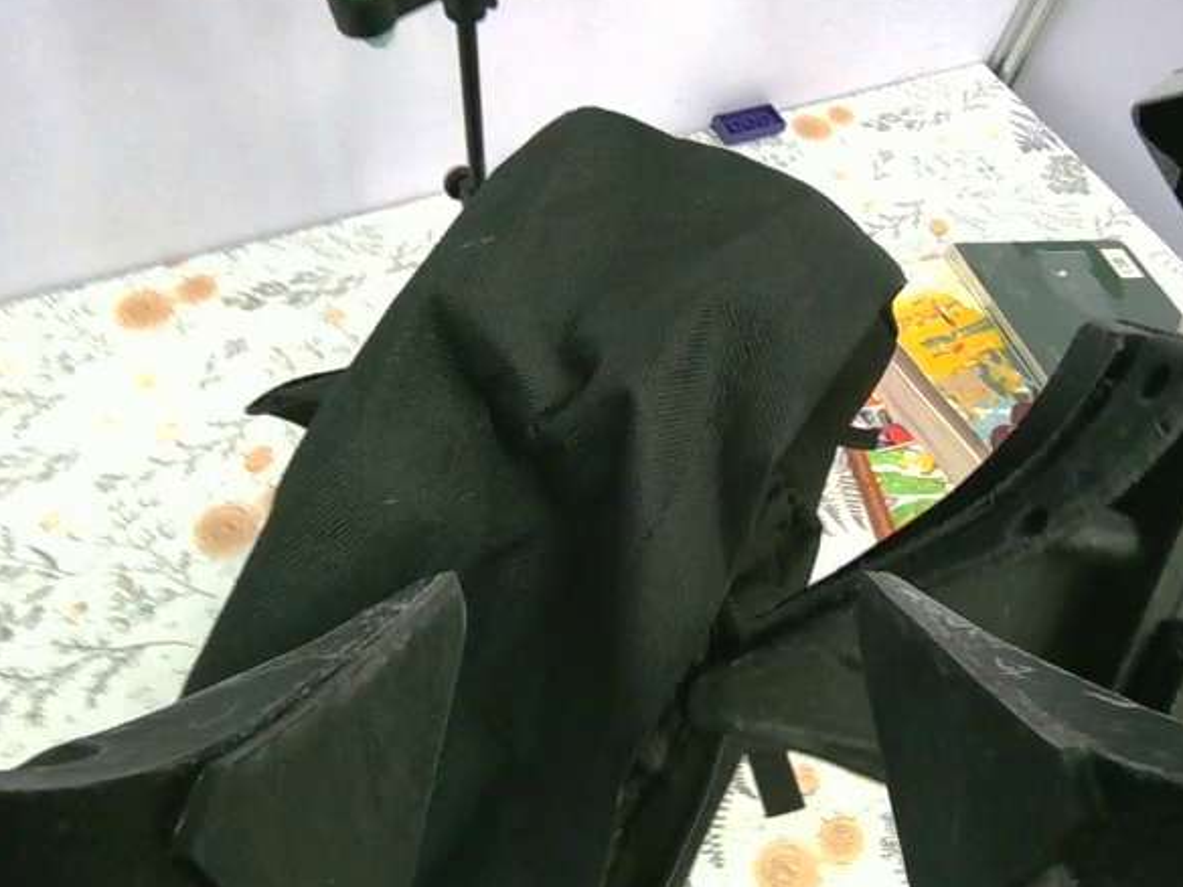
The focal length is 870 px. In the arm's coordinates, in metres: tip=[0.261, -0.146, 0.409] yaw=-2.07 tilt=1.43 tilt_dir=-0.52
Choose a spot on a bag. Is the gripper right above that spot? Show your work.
Bag: at (610, 391)
Going straight down, the gripper lands at: (636, 634)
Offset right in the picture ≈ -0.009 m
Offset up in the picture ≈ 0.039 m
Picture right, in the arm's axes = (cos(yaw), sin(yaw)) = (cos(-2.07), sin(-2.07)) = (-0.479, -0.878)
Picture up, in the arm's axes = (-sin(yaw), cos(yaw)) = (0.878, -0.479)
Move = offset right × picture right + offset up × picture up = -0.009 × (-0.479, -0.878) + 0.039 × (0.878, -0.479) = (0.039, -0.011) m
Target = tip + move = (0.261, -0.146) + (0.039, -0.011) = (0.300, -0.157) m
Length of the move = √(0.039² + (-0.011)²) = 0.041 m
Lined up (within 0.02 m)? 0.041 ≥ 0.02, so no
